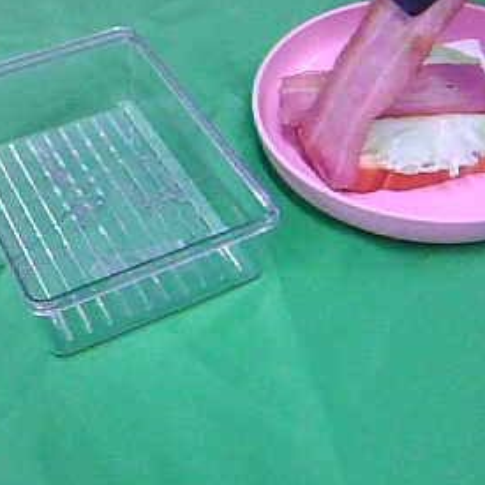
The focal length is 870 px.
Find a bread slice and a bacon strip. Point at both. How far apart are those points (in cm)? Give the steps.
Bread slice: at (411, 152), depth ~ 49.6 cm
Bacon strip: at (388, 46), depth ~ 45.5 cm
Difference in the image plane ~ 5.4 cm
Depth difference = 49.6 - 45.5 = 4.1 cm
Total distance = sqrt(difference in the image plane**2 + depth difference**2) = sqrt(5.4**2 + 4.1**2) = 6.8 cm
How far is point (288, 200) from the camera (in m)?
0.509
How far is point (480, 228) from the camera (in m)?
0.458
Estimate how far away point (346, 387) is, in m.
0.423
